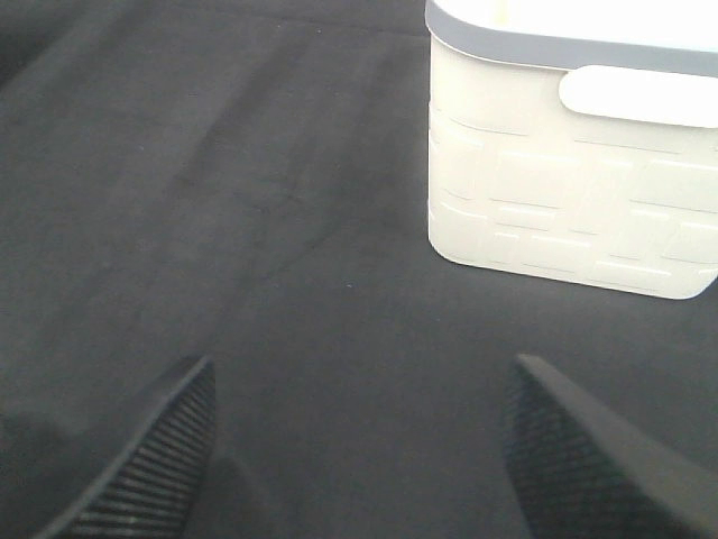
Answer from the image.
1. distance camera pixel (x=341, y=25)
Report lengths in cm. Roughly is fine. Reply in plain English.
Looking through the camera, pixel (x=341, y=25) is about 69 centimetres away.
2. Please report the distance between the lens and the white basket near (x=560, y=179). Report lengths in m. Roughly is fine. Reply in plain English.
Seen from the camera, the white basket near (x=560, y=179) lies at a depth of 0.35 metres.
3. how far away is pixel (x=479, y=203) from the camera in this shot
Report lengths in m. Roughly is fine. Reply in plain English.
The camera is separated from pixel (x=479, y=203) by 0.38 metres.
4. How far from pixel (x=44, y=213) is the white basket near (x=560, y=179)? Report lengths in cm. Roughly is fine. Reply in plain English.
As the crow flies, the white basket near (x=560, y=179) to pixel (x=44, y=213) is 42 centimetres.
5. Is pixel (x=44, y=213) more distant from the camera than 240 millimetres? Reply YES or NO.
YES
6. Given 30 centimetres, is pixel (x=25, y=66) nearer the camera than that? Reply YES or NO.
NO
